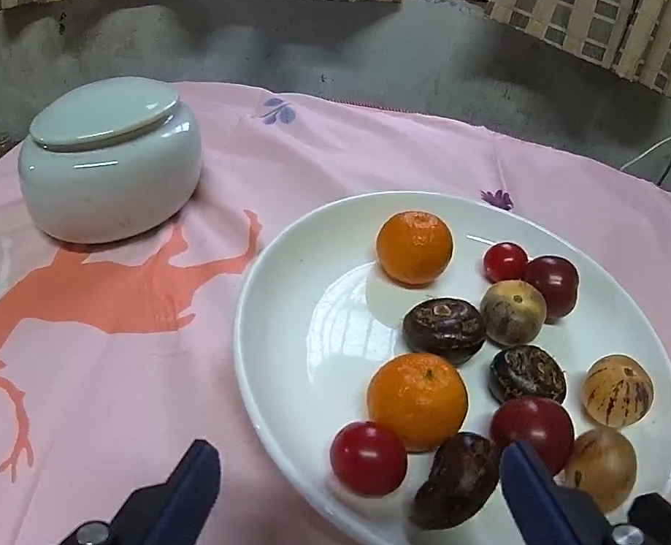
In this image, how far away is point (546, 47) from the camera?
789mm

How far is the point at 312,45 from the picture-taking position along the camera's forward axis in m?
0.85

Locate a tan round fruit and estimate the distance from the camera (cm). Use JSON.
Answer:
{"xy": [600, 468], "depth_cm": 14.9}

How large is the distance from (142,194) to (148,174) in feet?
0.04

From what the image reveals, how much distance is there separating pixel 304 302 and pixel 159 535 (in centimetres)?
18.1

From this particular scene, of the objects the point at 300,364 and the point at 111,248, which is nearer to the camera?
the point at 300,364

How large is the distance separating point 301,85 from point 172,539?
954mm

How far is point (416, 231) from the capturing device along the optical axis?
26.0 cm

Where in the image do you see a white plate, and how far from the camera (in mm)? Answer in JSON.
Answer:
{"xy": [285, 329], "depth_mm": 229}

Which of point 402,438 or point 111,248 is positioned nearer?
point 402,438

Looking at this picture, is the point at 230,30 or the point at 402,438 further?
the point at 230,30

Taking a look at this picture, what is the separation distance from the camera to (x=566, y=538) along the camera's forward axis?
0.07 m

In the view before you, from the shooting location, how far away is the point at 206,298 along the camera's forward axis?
0.816 feet

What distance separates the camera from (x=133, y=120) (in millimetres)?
246

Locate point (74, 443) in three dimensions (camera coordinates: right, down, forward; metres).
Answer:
(-0.123, 0.075, 0.172)

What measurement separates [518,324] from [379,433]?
0.11m

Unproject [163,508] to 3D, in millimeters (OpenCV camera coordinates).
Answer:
(-36, 47, 78)

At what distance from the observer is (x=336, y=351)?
0.762 ft

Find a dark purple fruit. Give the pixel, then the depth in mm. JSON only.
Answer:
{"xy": [453, 479], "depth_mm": 146}

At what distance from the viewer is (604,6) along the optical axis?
58.1cm

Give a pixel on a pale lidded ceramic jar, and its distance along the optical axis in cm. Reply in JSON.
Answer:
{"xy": [109, 158], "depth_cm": 24.3}
